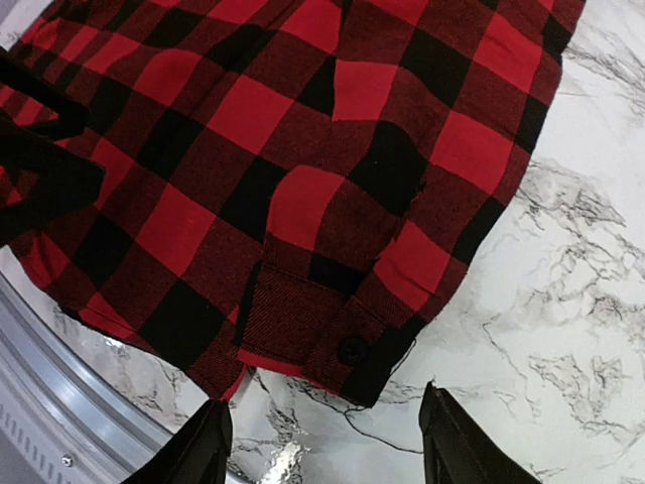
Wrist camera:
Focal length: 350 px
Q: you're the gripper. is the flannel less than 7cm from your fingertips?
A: No
